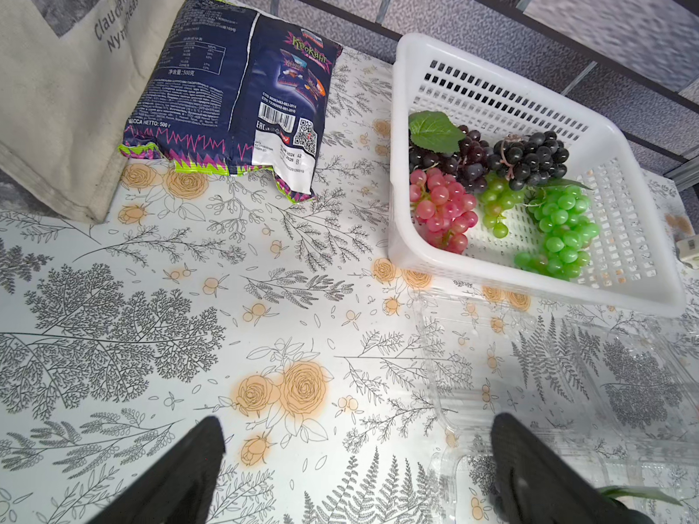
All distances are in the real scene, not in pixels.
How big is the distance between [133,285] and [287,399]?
0.524 ft

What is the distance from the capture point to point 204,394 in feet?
0.791

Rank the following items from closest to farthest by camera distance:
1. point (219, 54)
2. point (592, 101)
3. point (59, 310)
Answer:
1. point (59, 310)
2. point (219, 54)
3. point (592, 101)

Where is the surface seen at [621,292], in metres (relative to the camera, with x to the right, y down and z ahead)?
(0.334, 0.035, 0.356)

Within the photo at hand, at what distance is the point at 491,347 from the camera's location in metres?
0.342

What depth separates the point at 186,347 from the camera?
24.8cm

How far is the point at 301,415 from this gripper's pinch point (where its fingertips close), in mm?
183

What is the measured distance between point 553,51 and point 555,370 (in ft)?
1.500

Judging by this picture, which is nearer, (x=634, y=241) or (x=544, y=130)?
(x=634, y=241)

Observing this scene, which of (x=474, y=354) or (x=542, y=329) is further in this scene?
(x=542, y=329)

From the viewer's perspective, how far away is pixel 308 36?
1.136 ft

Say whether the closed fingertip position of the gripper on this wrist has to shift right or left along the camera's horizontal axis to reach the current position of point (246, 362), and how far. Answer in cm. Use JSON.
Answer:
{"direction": "left", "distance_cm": 9.1}

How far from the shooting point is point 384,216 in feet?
1.179

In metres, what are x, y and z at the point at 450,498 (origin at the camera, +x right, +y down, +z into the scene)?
(0.093, 0.203, 0.270)

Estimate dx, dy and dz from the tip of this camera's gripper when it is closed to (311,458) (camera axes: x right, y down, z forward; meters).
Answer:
(-0.033, 0.104, 0.153)

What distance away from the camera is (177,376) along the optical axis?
24.0 centimetres

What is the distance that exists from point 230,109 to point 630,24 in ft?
1.905

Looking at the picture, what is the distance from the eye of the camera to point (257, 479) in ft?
0.763

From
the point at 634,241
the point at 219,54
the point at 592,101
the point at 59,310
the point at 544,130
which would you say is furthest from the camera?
the point at 592,101

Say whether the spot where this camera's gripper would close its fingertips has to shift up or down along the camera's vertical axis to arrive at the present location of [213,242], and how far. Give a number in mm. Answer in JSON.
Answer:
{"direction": "up", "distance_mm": 68}

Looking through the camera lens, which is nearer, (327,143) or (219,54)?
(219,54)

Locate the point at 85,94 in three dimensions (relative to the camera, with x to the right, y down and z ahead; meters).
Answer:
(-0.218, -0.130, 0.245)

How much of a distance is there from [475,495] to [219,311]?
287 mm

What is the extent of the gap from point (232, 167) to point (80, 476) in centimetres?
24.7

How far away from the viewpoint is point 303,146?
1.031 ft

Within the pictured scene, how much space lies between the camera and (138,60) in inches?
12.03

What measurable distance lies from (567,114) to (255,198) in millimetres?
417
